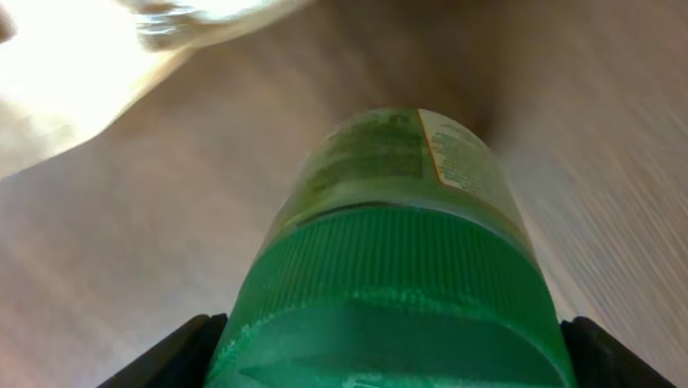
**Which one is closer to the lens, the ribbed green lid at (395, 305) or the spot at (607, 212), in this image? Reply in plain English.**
I'd say the ribbed green lid at (395, 305).

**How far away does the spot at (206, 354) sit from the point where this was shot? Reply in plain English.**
The camera is 8.2 cm from the spot at (206, 354).

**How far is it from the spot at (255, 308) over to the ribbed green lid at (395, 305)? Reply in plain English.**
approx 2.2 cm

